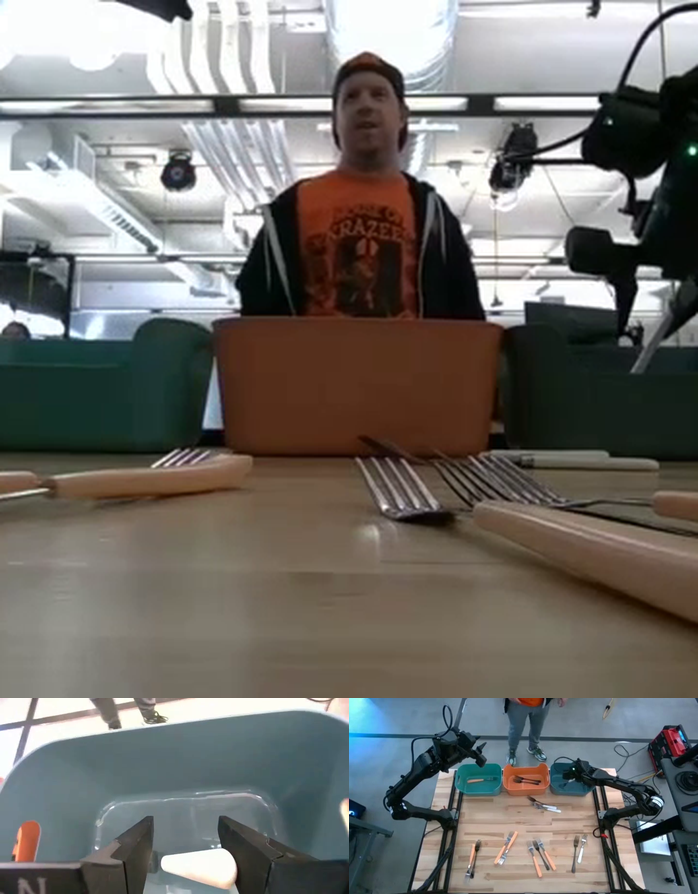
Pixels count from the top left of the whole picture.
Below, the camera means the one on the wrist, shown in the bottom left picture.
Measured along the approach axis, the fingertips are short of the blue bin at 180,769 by 3.7 inches.
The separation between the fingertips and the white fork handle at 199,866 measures 1.2 inches.
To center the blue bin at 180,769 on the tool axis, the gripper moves 0.1 inches to the left and 0.6 inches up.
